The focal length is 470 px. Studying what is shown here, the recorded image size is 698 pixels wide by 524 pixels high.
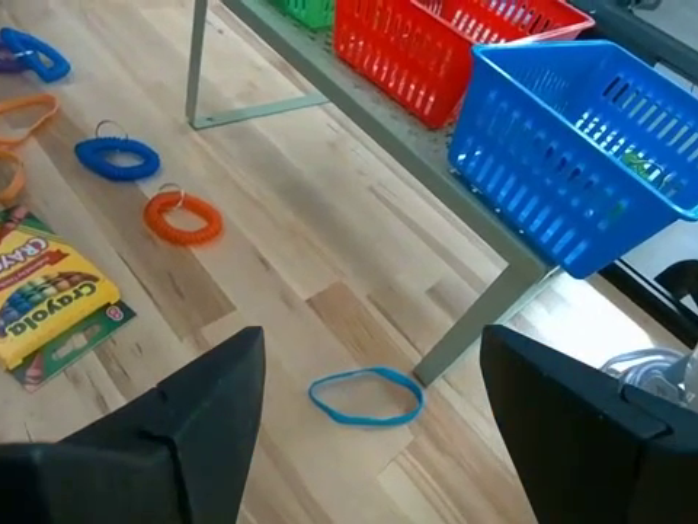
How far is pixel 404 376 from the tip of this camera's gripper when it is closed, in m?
0.23

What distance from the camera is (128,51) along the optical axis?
0.47m

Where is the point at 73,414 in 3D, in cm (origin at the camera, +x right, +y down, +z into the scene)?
(-15.0, 8.3, 24.8)

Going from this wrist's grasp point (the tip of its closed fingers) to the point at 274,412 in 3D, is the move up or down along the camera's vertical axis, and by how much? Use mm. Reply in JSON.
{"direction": "down", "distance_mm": 74}

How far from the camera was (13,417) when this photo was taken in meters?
0.24

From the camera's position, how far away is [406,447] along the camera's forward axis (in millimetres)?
297

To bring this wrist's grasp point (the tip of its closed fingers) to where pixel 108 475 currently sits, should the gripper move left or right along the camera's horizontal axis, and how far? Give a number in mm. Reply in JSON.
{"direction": "left", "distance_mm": 31}

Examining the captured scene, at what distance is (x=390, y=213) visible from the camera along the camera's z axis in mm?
437

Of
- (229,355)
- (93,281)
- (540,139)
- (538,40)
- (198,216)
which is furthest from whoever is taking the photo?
(198,216)

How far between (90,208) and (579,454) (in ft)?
1.16

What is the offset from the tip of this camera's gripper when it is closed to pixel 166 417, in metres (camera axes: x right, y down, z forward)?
(-0.033, 0.003, -0.047)

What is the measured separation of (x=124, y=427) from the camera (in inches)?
2.35

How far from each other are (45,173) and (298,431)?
268 mm

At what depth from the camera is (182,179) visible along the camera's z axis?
0.38 m

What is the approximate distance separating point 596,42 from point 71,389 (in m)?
0.37

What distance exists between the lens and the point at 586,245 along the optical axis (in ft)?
0.67

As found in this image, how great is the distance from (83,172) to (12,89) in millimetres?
118

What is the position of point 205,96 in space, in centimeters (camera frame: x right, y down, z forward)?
(-14.4, -16.6, 46.5)

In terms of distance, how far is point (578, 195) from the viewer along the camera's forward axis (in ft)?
0.65

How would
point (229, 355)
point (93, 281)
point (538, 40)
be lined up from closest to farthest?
point (229, 355)
point (538, 40)
point (93, 281)

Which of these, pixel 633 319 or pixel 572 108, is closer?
pixel 572 108

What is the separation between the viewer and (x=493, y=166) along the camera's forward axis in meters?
0.23

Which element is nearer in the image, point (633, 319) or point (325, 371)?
point (325, 371)

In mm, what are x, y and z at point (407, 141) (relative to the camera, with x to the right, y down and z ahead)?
(33, -67, 262)

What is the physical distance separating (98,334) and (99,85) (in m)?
0.27

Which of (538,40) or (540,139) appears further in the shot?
(538,40)

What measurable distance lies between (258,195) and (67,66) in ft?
0.73
